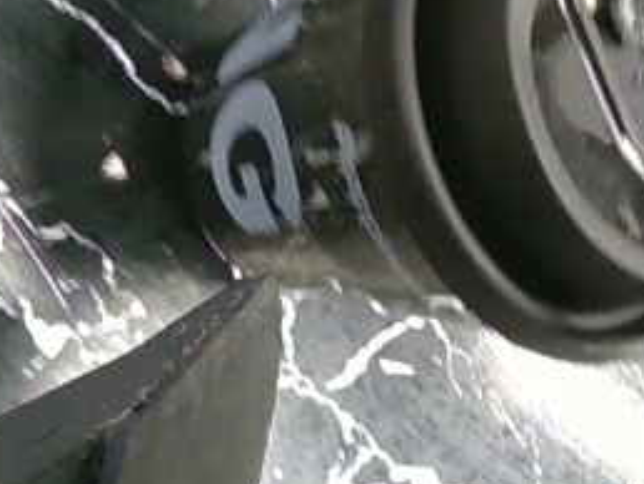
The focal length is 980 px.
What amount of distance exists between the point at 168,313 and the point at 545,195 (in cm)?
11.0

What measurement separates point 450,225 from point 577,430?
181mm

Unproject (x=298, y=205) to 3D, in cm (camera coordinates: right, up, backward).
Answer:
(-0.4, 0.7, -17.6)

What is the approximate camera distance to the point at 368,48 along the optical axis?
13.9 centimetres

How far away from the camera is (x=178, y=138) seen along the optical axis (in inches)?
8.77

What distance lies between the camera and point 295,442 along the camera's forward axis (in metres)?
0.24

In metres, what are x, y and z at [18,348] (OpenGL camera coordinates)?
(-0.057, -0.020, -0.201)

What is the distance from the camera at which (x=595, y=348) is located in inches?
5.85

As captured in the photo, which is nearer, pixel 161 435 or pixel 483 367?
pixel 161 435

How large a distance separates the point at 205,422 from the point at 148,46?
126mm

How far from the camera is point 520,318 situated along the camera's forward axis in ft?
0.47

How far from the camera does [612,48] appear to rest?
14.7 centimetres

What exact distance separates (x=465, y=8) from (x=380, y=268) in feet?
0.17

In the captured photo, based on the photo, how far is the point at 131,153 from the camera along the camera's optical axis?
0.22 meters

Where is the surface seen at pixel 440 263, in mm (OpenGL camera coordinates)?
(17, -3, -141)

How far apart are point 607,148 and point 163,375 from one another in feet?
0.24

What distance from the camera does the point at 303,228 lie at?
0.18m

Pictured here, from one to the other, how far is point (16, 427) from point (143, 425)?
11 mm

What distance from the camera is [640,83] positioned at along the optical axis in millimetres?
151
